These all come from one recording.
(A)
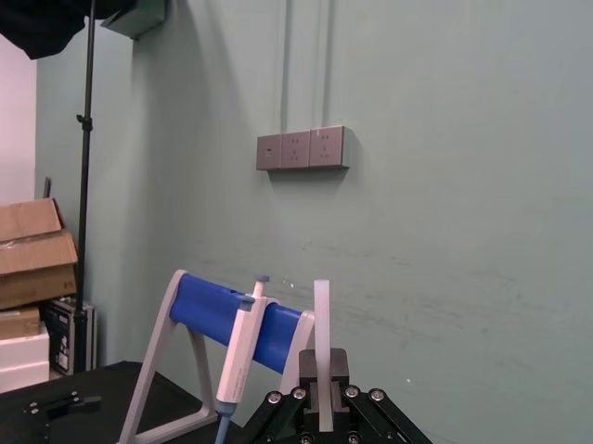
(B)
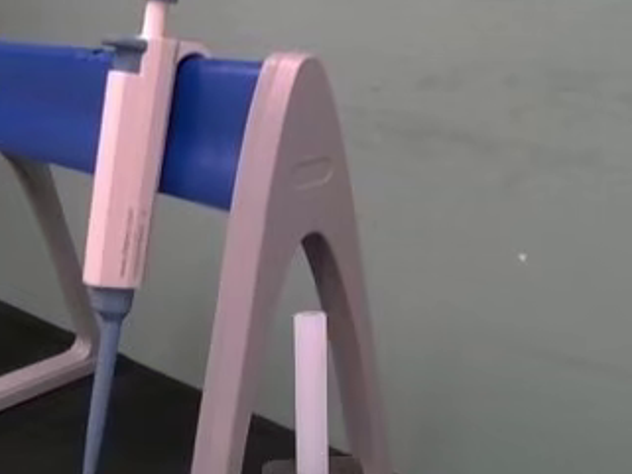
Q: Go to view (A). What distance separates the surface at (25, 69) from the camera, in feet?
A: 7.3 feet.
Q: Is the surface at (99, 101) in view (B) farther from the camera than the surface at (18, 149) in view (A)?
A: Nope.
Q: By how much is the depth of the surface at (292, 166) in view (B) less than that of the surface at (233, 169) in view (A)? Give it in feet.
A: 2.4 feet.
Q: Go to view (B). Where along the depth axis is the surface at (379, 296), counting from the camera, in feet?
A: 2.7 feet.
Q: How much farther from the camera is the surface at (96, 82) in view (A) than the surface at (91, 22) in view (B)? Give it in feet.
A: 2.3 feet.
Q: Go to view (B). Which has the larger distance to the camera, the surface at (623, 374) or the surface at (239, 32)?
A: The surface at (239, 32).
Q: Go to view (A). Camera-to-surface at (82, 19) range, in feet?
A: 3.9 feet.
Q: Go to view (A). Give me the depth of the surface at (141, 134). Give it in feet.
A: 4.6 feet.
